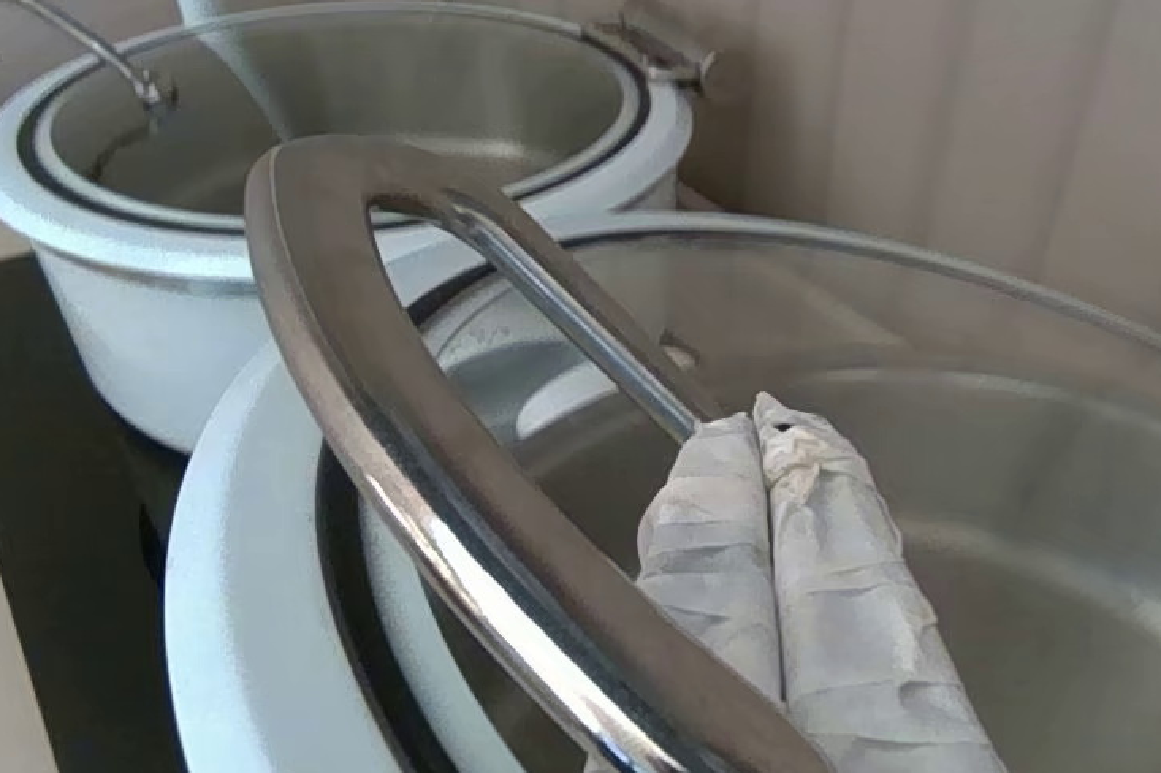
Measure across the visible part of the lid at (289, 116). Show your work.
Physical size ≈ 29.2 cm
Edge pixels: (34, 149), (634, 72)
Apparent size = √((634 - 34)² + (149 - 72)²) = 605 px
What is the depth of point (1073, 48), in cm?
42.5
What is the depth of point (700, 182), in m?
0.69
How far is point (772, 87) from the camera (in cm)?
59.1
